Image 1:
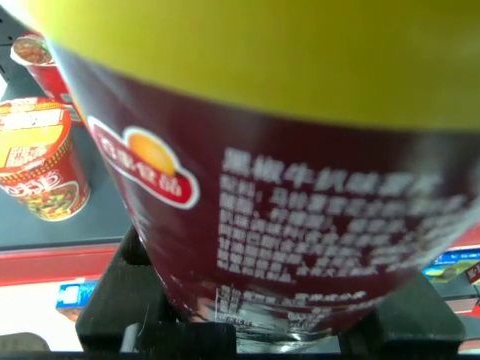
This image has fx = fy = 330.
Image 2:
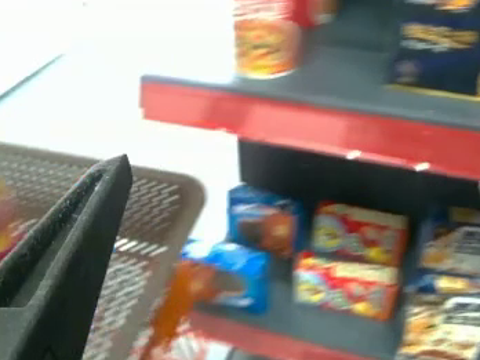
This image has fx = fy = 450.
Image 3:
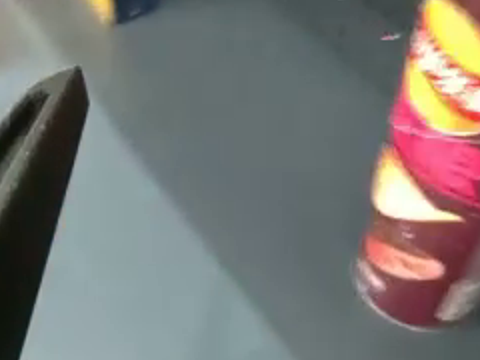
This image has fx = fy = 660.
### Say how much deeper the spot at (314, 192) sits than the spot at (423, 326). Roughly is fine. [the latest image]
Around 0.05 m.

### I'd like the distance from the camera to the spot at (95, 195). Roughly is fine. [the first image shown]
Around 0.36 m.

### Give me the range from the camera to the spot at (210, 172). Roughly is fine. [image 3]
Around 0.40 m.

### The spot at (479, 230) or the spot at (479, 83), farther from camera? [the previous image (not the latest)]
The spot at (479, 230).

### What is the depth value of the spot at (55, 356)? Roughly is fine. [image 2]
Around 0.09 m.

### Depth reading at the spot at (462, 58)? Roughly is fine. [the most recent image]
Around 0.22 m.

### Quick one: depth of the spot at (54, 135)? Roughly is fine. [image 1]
Around 0.27 m.

